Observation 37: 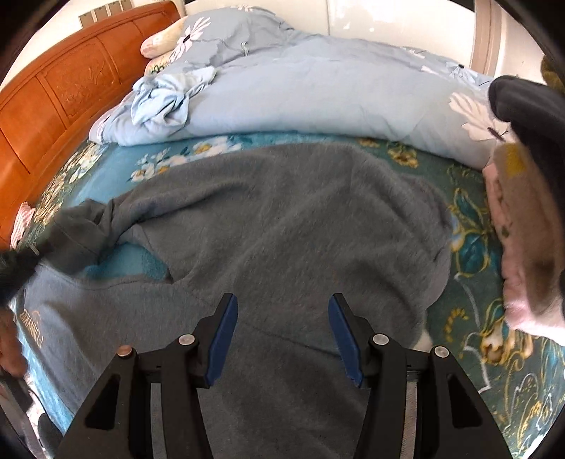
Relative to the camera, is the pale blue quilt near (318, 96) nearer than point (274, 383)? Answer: Nope
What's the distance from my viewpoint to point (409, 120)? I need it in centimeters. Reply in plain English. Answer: Roughly 21.9 cm.
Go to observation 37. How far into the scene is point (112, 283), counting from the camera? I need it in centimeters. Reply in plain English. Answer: Around 18.3 cm.
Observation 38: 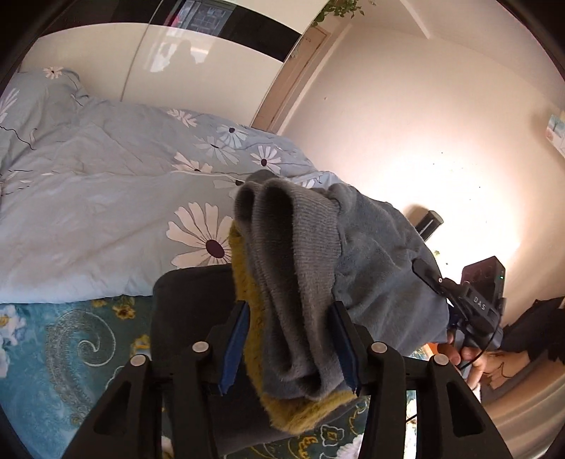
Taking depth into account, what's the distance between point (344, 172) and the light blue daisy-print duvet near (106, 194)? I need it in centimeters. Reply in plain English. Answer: That's roughly 219.2 cm.
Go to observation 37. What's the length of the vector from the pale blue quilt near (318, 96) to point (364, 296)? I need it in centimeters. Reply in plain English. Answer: Estimated: 29.2 cm.
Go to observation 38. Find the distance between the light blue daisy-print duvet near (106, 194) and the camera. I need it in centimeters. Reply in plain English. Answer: 37.2 cm, roughly.
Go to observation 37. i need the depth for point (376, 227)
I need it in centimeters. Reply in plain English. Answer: I'd say 16.0 cm.
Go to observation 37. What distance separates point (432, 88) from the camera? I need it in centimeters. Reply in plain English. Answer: Its depth is about 26.0 cm.
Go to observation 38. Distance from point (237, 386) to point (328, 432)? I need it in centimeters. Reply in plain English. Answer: roughly 25.4 cm
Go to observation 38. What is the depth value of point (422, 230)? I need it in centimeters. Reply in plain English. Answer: Close to 132.1 cm.
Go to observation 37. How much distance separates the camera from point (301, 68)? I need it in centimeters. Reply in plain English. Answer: It's about 35.8 cm away.
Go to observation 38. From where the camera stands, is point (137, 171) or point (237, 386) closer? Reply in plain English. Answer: Point (237, 386) is nearer.
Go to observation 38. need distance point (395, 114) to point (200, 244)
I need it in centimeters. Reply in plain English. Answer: Straight line: 212.3 cm.
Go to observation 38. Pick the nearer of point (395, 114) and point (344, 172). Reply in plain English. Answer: Point (395, 114) is closer.
